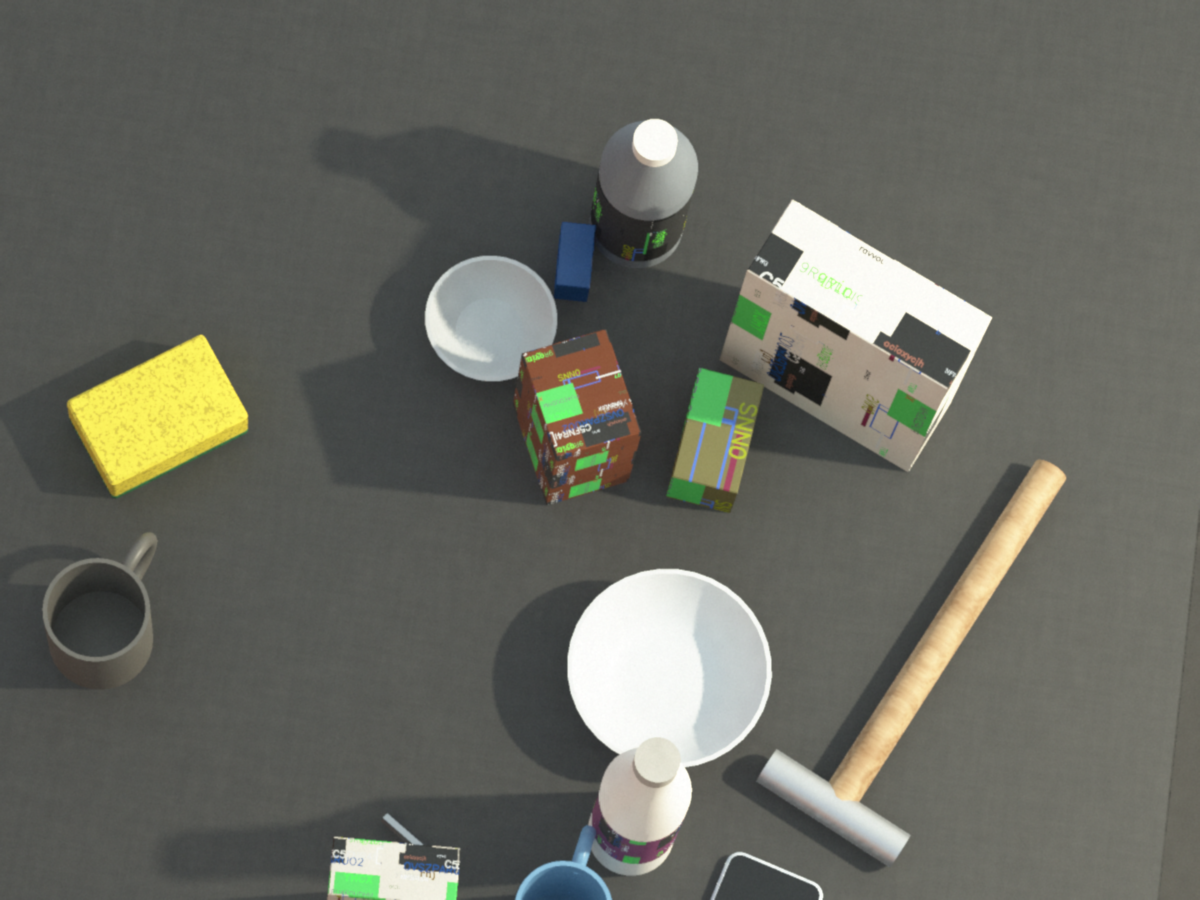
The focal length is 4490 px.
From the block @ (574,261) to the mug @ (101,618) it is 0.42 metres.
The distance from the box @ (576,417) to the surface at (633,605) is 0.15 metres.
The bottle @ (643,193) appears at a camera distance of 3.11 metres.
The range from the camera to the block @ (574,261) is 3.20 metres.
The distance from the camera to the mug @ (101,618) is 3.13 metres.
